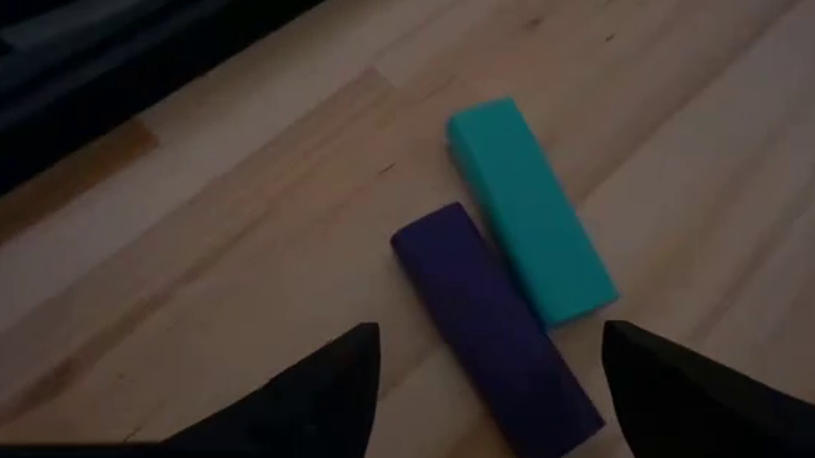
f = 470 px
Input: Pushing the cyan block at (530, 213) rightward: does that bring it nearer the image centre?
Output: no
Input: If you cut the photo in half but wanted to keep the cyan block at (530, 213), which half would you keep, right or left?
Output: right
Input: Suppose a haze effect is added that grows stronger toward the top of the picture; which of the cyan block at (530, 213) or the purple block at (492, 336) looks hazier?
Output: the cyan block
